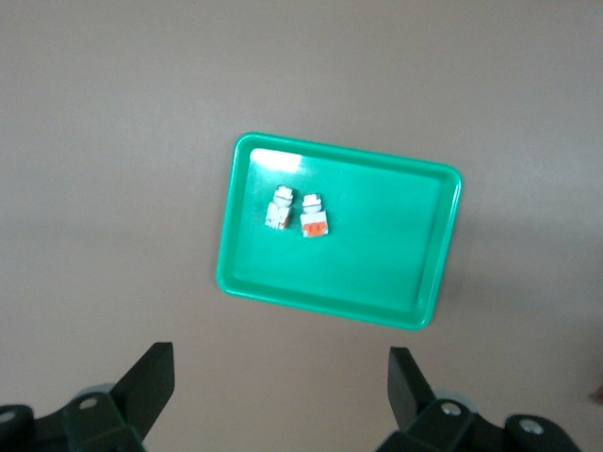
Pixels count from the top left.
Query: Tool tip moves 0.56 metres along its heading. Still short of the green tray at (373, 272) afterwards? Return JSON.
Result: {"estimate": false}
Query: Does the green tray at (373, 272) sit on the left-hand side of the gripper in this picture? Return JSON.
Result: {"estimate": false}
